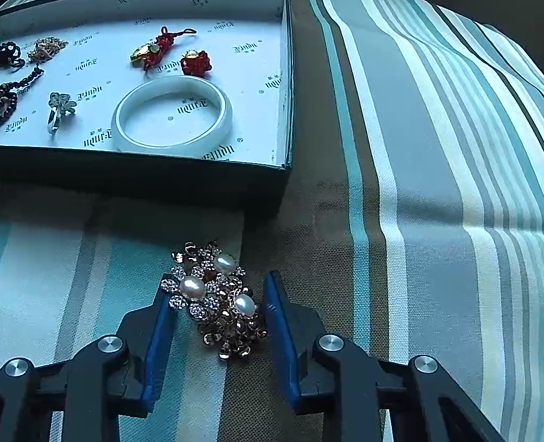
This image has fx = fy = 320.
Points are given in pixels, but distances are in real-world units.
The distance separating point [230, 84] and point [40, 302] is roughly 16.9 cm.
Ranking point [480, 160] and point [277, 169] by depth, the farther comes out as point [480, 160].
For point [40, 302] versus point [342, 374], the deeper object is point [40, 302].
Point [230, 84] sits 19.2 cm from the camera.
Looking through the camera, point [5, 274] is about 11.7 cm away.
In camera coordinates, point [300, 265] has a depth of 13.9 cm.
